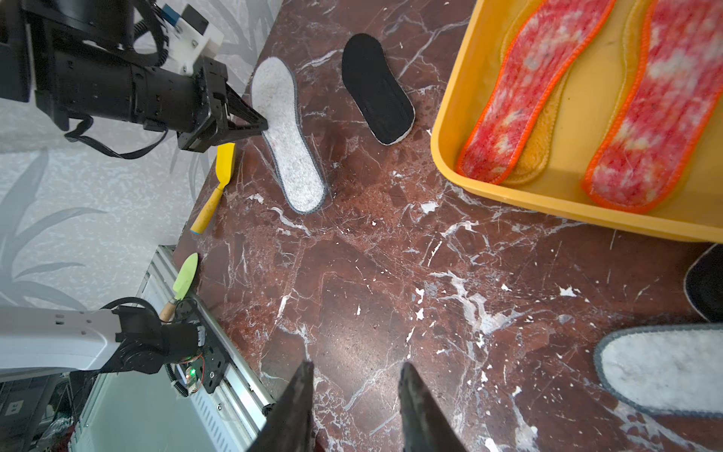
Getting the fingertips onto the black insole located at (375, 90) requires moving 0.03 metres to the right, 0.09 metres up and 0.38 metres forward.
